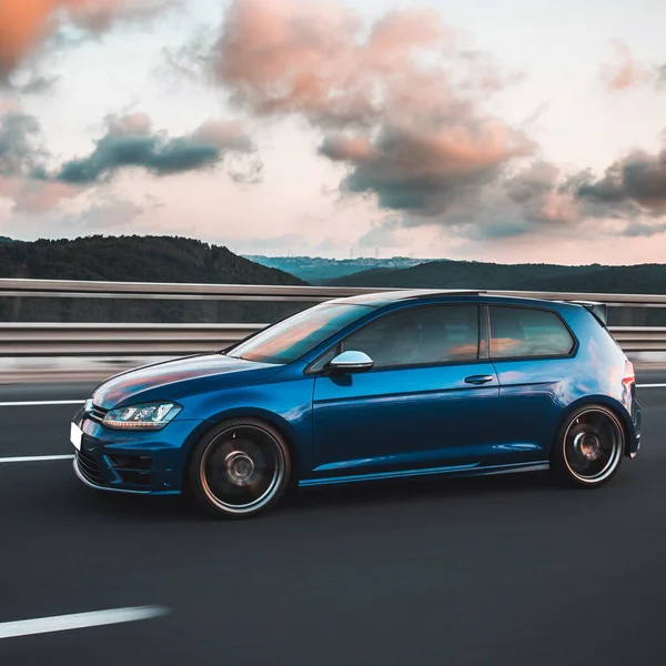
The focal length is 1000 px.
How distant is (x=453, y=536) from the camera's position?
18.9ft

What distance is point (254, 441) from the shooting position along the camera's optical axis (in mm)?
6059

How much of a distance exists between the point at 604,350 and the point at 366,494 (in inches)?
80.6

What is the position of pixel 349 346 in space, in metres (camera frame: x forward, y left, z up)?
(6.37, -0.10, -0.09)

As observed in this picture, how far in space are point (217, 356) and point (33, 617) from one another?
2861 millimetres

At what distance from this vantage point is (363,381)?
625 cm

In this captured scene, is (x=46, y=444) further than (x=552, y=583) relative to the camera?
Yes

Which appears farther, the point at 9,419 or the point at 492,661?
the point at 9,419

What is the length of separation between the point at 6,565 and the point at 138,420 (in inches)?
45.6

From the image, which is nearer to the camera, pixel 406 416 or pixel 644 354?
pixel 406 416

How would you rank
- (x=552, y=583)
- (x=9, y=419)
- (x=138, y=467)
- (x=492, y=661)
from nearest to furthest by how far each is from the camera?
(x=492, y=661) → (x=552, y=583) → (x=138, y=467) → (x=9, y=419)

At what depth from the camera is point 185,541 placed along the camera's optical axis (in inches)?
219

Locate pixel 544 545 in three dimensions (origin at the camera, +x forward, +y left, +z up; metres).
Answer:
(5.63, -1.19, -1.20)

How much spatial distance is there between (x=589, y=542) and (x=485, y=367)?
4.71 feet

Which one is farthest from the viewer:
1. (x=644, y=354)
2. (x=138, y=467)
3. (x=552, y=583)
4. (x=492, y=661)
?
(x=644, y=354)

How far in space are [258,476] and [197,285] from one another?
844 cm

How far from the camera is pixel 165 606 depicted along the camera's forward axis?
451cm

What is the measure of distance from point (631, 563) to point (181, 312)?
9.73m

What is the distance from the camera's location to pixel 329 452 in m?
6.16

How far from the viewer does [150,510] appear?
243 inches

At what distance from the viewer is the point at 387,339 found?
6.50 meters

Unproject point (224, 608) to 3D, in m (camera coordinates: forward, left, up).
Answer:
(4.49, 0.49, -1.24)

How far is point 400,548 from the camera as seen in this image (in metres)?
5.50
